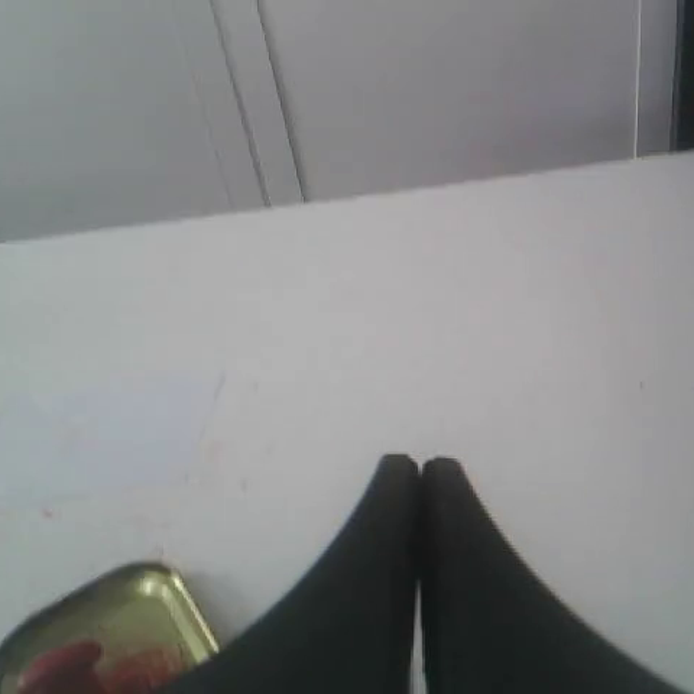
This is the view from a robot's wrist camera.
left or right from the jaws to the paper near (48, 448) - left
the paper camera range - 45.0 centimetres
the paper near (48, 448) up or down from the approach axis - down
